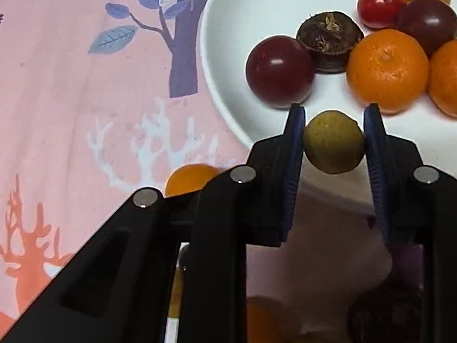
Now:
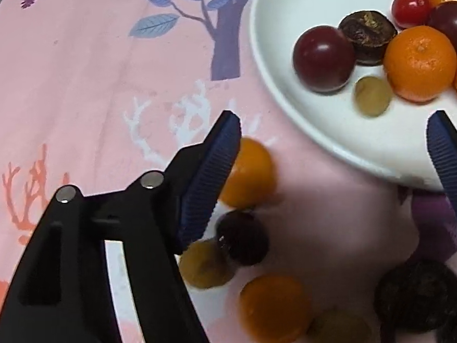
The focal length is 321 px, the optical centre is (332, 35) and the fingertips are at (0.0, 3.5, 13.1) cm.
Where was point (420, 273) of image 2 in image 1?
[393, 300]
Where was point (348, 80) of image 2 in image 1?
[309, 92]
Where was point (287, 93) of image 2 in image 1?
[238, 113]
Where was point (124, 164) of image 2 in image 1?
[92, 192]
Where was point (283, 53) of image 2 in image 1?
[237, 66]
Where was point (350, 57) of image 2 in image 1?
[309, 68]
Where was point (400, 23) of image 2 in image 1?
[367, 22]
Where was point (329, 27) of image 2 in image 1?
[284, 37]
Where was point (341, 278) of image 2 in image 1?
[312, 305]
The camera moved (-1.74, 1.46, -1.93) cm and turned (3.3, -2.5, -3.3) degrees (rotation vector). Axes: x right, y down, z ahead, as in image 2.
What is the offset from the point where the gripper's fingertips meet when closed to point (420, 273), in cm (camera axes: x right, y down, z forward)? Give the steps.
Same point in image 1: (393, 300)
Lens distortion: too large to triangulate
Estimated depth ≈ 11.6 cm
Right of the camera ≈ 4.1 cm
Down from the camera ≈ 11.2 cm
From the fingertips = (right, down, depth) − fingertips = (4.1, 11.2, 11.6) − (0.0, 3.5, 13.1) = (4.1, 7.7, -1.5) cm
Is that point where the fingertips would close? no
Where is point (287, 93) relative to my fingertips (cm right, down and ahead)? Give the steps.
Same point in image 1: (238, 113)
Lens distortion: too large to triangulate
Estimated depth ≈ 17.5 cm
Right of the camera = (x − centre x) × depth ÷ focal length = (287 − 332) × 17.5 ÷ 321 = -2.5 cm
Down from the camera = (y − centre y) × depth ÷ focal length = (93 − 35) × 17.5 ÷ 321 = 3.2 cm
From the fingertips = (right, down, depth) − fingertips = (-2.5, 3.2, 17.5) − (0.0, 3.5, 13.1) = (-2.5, -0.3, 4.4) cm
Is that point where the fingertips would close? no
